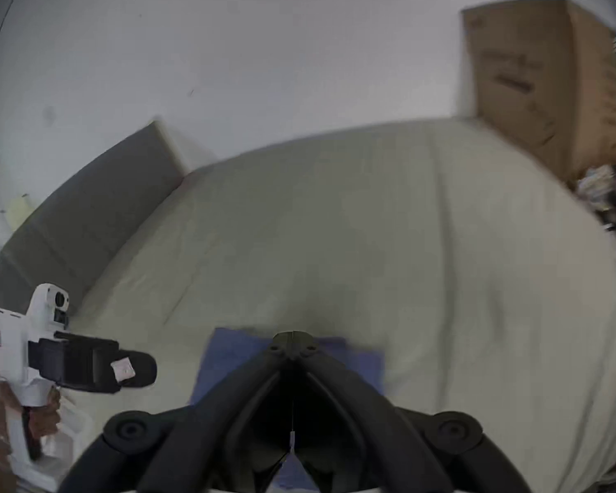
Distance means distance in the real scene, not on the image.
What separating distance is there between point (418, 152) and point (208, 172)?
916 mm

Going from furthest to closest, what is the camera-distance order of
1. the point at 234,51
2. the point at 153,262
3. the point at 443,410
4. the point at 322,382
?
the point at 234,51
the point at 153,262
the point at 443,410
the point at 322,382

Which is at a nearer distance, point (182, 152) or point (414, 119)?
point (414, 119)

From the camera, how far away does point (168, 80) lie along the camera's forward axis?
31.11 inches

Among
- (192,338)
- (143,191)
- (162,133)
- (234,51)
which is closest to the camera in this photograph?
(192,338)

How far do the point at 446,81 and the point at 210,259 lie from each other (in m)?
1.078

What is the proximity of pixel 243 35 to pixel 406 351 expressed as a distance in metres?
1.121

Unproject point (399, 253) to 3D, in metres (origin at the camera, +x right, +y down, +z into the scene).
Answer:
(0.152, 0.012, 0.369)

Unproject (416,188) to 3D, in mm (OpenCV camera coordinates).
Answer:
(245, -128, 481)

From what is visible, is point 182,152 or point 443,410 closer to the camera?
point 443,410

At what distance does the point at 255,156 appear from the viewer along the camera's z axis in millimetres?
971

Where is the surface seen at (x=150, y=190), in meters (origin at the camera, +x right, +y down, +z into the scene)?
(-0.721, -0.255, 0.887)

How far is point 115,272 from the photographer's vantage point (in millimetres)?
611

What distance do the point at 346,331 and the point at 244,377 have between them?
24.8 cm

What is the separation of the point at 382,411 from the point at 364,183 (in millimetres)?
547

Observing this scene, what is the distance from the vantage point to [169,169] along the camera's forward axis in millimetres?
1004

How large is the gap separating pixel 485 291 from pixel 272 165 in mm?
767

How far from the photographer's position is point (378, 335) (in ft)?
0.930

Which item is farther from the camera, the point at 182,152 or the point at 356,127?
the point at 182,152

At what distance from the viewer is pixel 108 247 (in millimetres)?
673

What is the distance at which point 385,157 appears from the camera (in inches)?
24.58

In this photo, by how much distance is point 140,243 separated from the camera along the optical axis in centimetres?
69.5

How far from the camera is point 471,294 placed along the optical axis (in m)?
0.277
